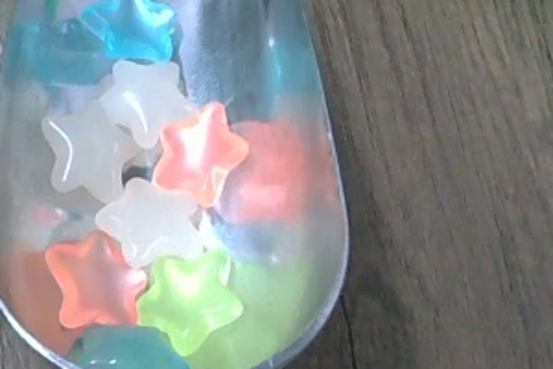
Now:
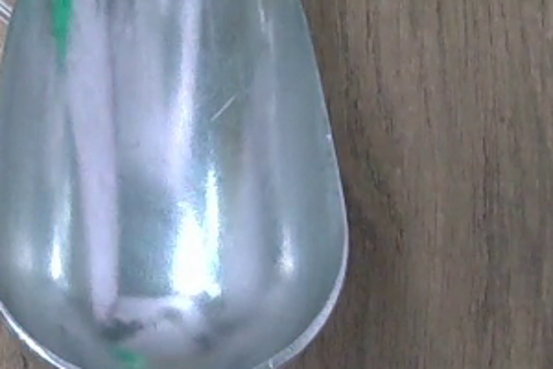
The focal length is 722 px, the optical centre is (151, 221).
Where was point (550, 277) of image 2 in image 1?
out of view
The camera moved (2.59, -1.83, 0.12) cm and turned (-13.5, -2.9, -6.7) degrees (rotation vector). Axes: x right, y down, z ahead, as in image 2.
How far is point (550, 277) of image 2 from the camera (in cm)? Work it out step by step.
Match in image 1: out of view, so can't triangulate
Depth ~ 25.0 cm
